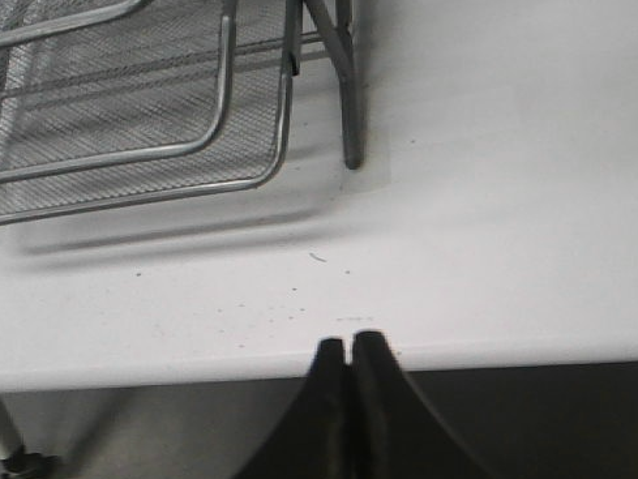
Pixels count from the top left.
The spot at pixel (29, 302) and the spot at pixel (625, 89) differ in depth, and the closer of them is the spot at pixel (625, 89).
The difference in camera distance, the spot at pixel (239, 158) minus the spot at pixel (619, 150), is 79 millimeters.
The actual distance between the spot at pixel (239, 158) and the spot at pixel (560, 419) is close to 749 millimeters.
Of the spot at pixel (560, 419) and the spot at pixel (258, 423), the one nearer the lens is the spot at pixel (560, 419).
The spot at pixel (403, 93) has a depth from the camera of 381 millimeters.
